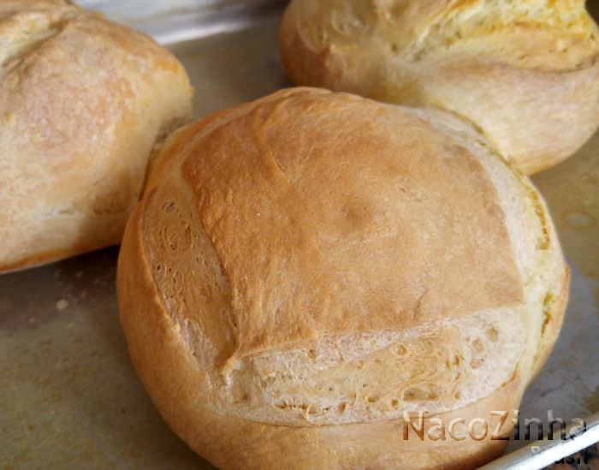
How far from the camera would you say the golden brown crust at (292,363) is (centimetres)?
32.0 centimeters
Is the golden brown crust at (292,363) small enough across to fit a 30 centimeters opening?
yes
